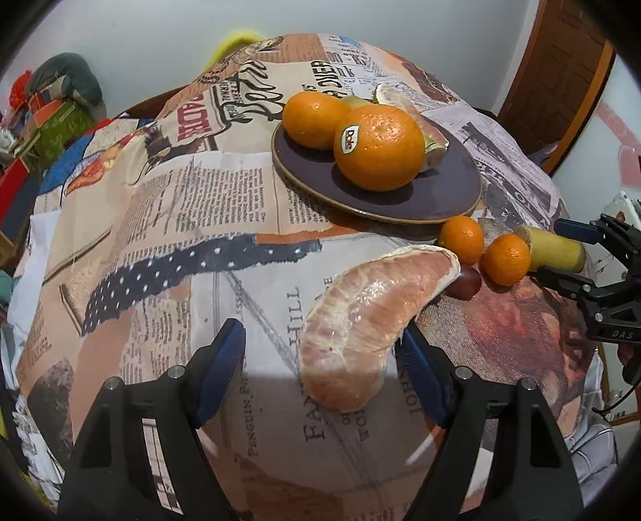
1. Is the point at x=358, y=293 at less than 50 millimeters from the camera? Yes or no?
no
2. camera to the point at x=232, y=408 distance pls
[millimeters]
96 millimeters
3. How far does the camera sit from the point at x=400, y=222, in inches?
5.9 inches
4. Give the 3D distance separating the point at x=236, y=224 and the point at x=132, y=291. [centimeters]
8.2 centimeters
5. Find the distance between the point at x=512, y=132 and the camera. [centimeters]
144.9 centimeters
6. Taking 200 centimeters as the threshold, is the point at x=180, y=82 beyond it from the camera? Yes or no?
no
